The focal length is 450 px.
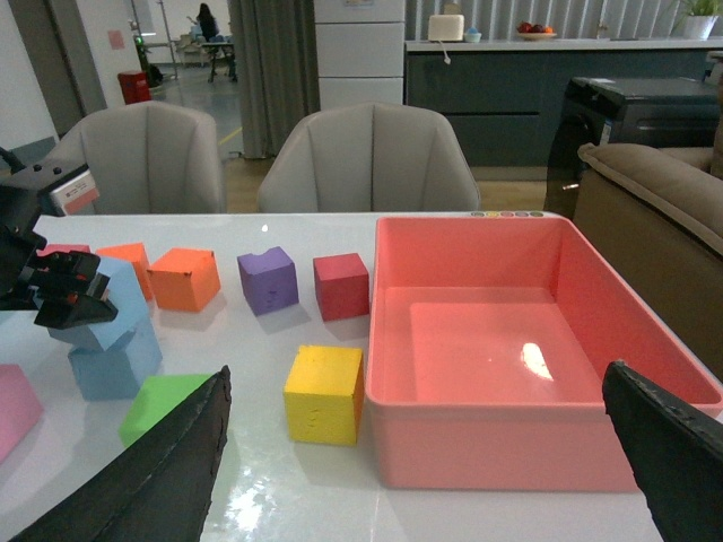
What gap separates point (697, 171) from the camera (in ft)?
4.128

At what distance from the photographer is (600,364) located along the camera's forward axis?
468mm

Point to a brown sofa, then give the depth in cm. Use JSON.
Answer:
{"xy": [667, 192], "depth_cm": 123.5}

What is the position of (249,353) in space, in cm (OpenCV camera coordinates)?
(-13.1, 8.9, 51.8)

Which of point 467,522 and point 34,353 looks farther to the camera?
point 34,353

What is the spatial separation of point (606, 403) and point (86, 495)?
0.101 meters

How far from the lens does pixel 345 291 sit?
0.548 meters

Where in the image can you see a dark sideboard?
[531, 92]

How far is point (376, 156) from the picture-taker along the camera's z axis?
41.36 inches

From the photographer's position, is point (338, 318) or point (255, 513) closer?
point (255, 513)

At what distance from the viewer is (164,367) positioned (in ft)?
1.633

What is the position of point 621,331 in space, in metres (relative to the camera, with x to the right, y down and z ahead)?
(0.250, 0.053, 0.431)

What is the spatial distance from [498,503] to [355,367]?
6.20 inches

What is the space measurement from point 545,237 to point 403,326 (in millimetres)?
220

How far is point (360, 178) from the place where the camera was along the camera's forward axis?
1.067 metres

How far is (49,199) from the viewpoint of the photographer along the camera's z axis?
0.327 metres

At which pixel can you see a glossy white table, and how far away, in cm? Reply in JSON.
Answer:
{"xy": [475, 514], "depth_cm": 34.7}

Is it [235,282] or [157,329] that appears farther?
[235,282]

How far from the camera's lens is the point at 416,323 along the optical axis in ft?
1.829

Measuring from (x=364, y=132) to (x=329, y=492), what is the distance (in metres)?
0.847
